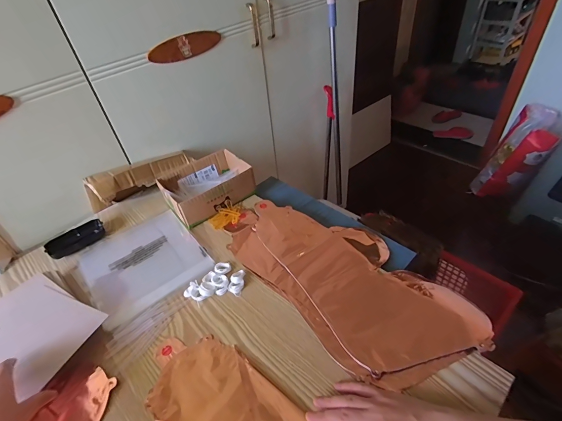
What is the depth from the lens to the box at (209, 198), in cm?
70.8
